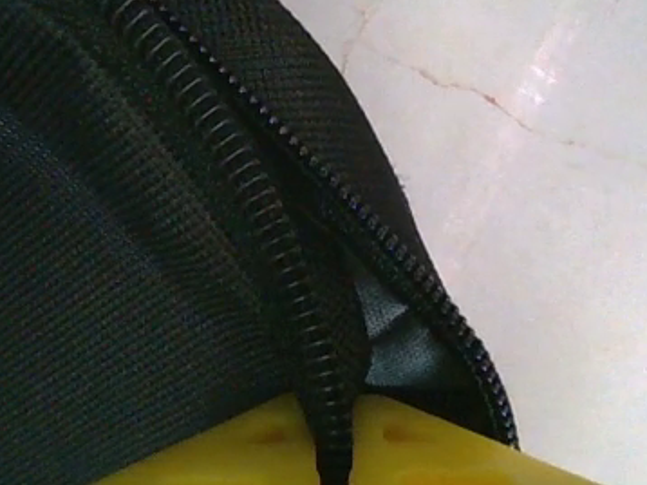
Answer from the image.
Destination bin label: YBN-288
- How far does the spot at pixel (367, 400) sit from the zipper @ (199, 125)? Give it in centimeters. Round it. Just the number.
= 4
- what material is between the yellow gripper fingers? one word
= Fabric
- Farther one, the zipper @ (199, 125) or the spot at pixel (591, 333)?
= spot at pixel (591, 333)
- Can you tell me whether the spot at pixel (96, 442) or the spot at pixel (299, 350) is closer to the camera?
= spot at pixel (299, 350)
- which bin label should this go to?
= It should go to bin YBN-288.
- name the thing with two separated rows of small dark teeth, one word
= Zipper
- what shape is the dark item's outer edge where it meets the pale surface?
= It's a smooth outward curve.
